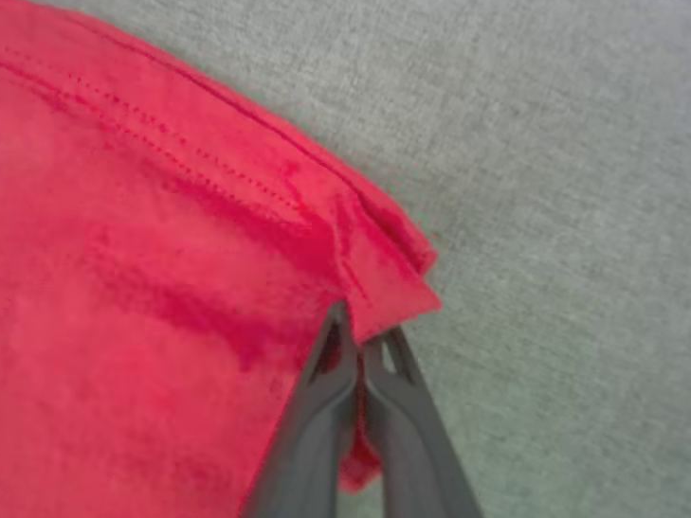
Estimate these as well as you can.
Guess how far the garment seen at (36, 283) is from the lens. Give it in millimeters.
114 millimeters
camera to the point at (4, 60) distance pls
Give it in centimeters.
11.8 centimeters
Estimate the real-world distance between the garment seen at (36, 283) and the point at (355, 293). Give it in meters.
0.079 meters
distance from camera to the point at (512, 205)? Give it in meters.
0.120 meters
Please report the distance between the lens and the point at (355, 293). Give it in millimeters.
106 millimeters
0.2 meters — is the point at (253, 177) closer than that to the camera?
yes
